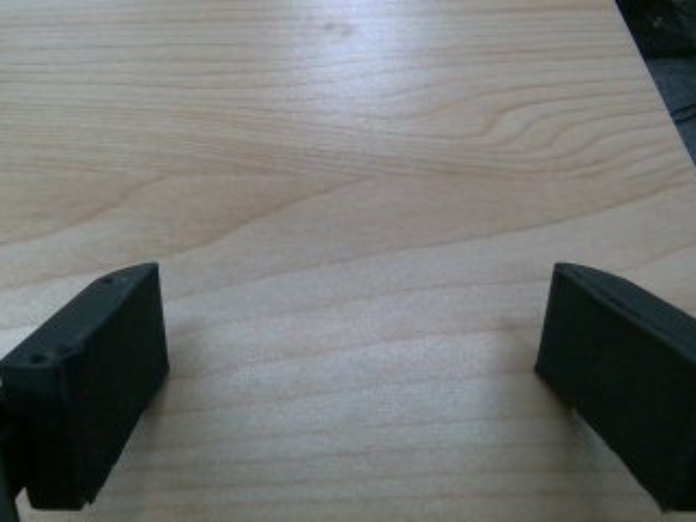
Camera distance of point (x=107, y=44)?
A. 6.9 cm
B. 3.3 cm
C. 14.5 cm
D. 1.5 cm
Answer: C
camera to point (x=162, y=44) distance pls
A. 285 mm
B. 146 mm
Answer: B
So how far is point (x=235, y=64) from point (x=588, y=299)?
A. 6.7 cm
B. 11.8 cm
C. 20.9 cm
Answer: B
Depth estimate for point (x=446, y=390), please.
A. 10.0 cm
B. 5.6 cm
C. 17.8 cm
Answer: A
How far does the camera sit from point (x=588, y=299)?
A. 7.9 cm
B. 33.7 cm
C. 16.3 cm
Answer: A
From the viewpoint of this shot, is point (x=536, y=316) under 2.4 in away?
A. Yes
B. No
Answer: B
